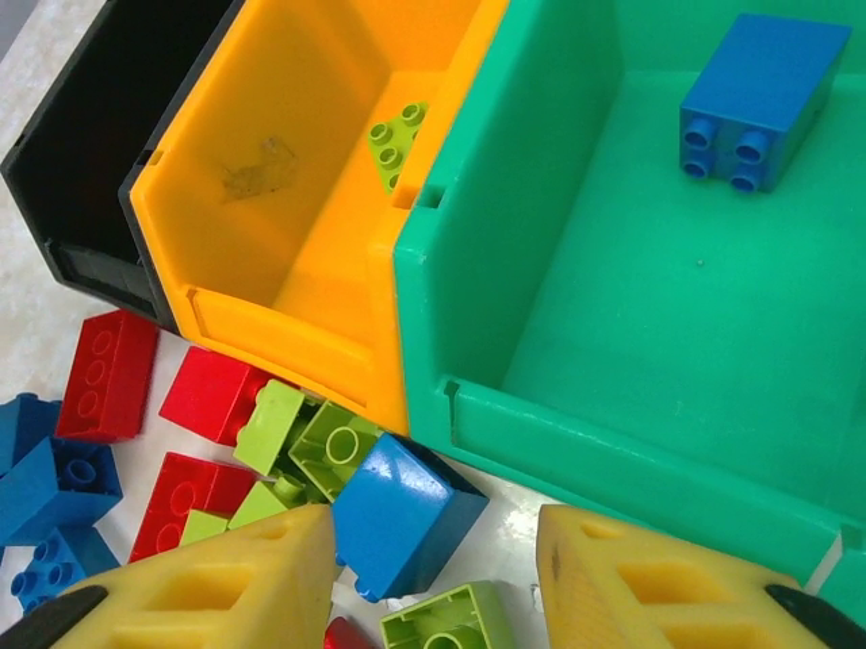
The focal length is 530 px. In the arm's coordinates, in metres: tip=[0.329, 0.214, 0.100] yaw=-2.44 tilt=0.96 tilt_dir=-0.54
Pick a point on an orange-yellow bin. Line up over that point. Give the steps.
Orange-yellow bin: at (340, 203)
Spot straight below the gripper: (554, 550)
Error right in the image ≈ -0.087 m
Error up in the image ≈ 0.157 m
Image right, in the arm's axes = (cos(yaw), sin(yaw)) = (cos(-2.44), sin(-2.44)) = (-0.764, -0.645)
Image up, in the arm's axes = (-sin(yaw), cos(yaw)) = (0.645, -0.764)
Move = error right * image right + error up * image up = -0.087 * (-0.764, -0.645) + 0.157 * (0.645, -0.764) = (0.168, -0.064) m
Goal = tip + move = (0.329, 0.214) + (0.168, -0.064) = (0.497, 0.150) m
Length of the move = sqrt(0.168^2 + (-0.064)^2) = 0.180 m
Lined up before moving (within 0.02 m)? 0.180 >= 0.02, so no
